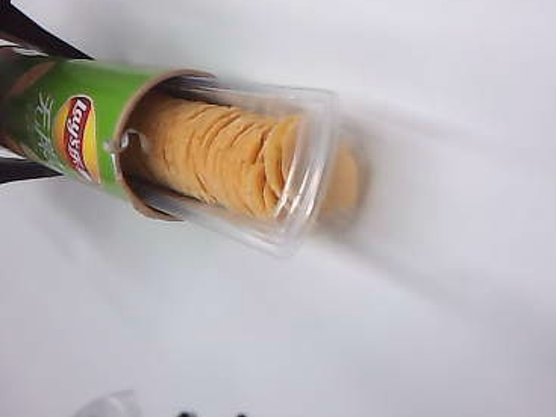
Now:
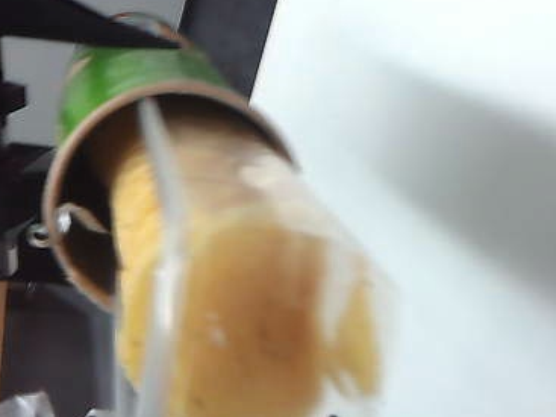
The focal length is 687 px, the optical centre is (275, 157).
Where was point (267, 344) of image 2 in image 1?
moved
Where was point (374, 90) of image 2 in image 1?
hidden
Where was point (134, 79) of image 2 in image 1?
moved
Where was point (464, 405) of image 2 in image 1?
[195, 388]
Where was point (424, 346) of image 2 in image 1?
[160, 339]
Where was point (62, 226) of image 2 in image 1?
moved
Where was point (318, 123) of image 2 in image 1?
hidden
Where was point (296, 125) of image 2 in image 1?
hidden
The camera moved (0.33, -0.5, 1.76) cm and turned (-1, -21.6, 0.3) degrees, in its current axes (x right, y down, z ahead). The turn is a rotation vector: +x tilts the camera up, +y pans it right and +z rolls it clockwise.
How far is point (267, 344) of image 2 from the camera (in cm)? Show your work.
Match in image 1: it moved, so can't triangulate
Estimated depth ~ 12.9 cm
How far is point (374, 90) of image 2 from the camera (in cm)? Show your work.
Match in image 1: hidden, so can't triangulate
Estimated depth ~ 42.7 cm
